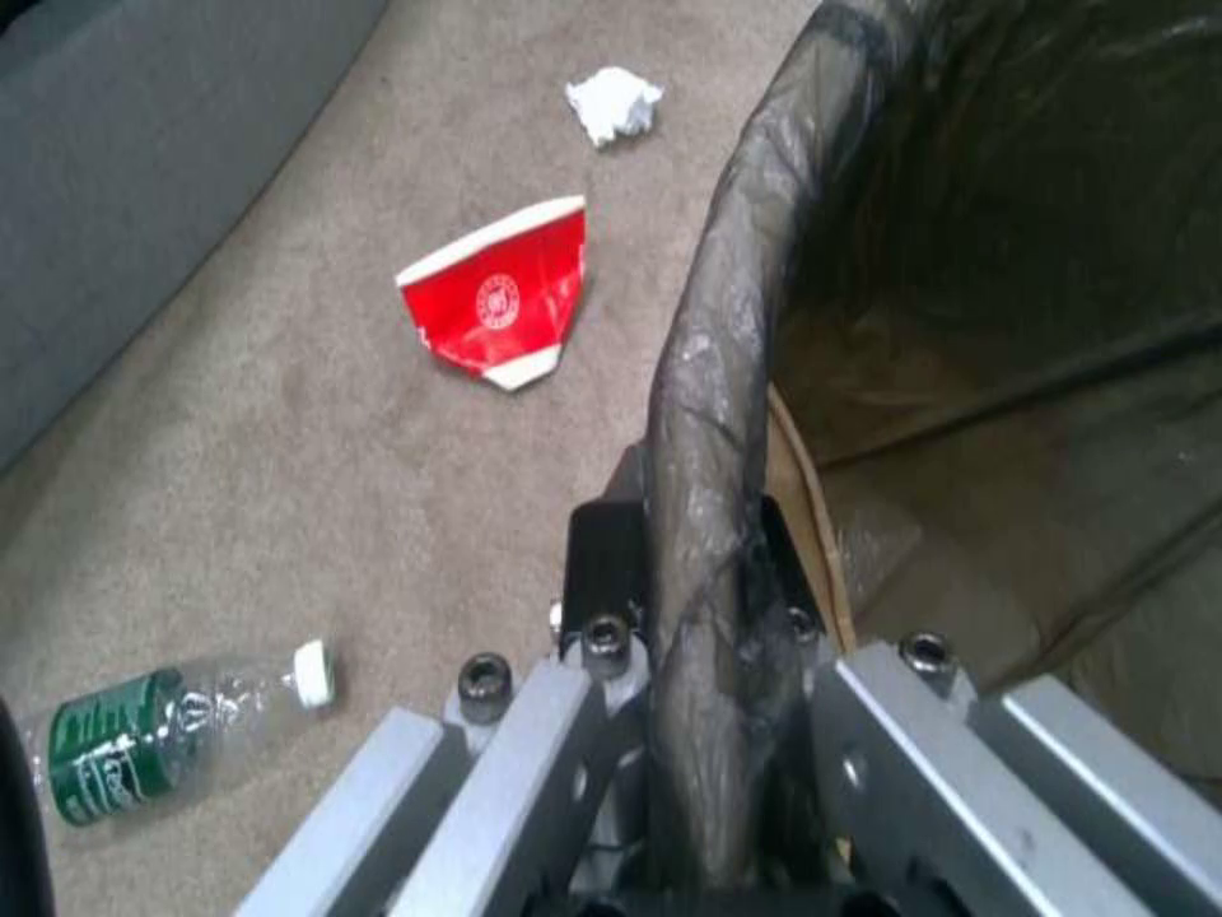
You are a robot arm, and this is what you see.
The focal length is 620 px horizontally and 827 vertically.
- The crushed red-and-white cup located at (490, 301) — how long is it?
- around 5.8 inches
